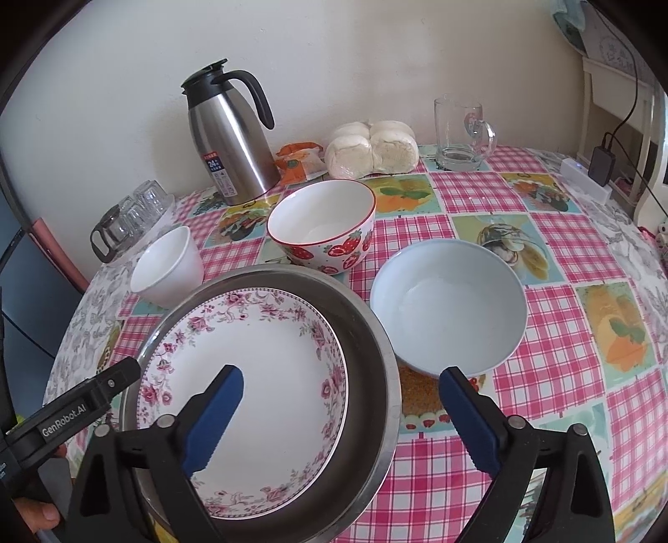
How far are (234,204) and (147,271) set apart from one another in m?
0.21

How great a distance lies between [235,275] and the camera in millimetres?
222

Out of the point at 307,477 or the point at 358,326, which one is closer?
the point at 307,477

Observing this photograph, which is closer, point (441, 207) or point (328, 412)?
point (328, 412)

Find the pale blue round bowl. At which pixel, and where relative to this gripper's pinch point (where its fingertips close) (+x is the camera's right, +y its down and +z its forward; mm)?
(447,305), offset (85, -28, 63)

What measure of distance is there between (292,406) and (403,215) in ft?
0.84

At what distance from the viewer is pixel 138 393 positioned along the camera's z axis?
166mm

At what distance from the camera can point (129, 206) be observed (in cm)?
43.3

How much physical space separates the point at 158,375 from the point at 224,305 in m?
0.09

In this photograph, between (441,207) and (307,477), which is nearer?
(307,477)

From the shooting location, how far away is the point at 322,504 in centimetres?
10.4

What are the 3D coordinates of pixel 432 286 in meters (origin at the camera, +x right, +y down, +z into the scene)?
(0.077, -0.007, 0.202)

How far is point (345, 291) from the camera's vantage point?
0.18m

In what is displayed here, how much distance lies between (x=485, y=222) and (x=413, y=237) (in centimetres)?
9.8

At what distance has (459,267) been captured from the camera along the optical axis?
0.19 metres

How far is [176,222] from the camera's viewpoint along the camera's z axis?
480 mm

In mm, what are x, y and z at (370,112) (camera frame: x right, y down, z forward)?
(65, -379, 433)

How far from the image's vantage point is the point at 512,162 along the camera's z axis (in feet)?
1.14
